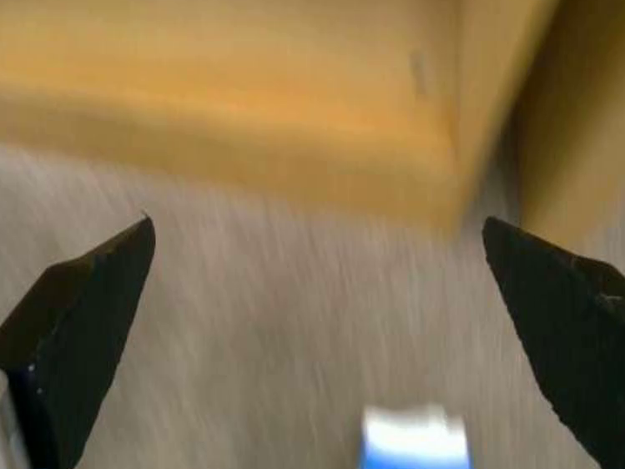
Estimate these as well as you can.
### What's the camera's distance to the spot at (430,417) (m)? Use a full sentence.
From where the picture was taken, the spot at (430,417) is about 0.369 m away.

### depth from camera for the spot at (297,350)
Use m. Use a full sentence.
From the viewpoint of this photo, the spot at (297,350) is 0.388 m away.

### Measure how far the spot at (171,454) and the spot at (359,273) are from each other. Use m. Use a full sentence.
The distance of the spot at (171,454) from the spot at (359,273) is about 0.217 m.

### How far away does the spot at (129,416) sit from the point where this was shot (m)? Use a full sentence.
As far as I can tell, the spot at (129,416) is 0.364 m from the camera.

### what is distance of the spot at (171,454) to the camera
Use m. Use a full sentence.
The spot at (171,454) sits 0.354 m from the camera.

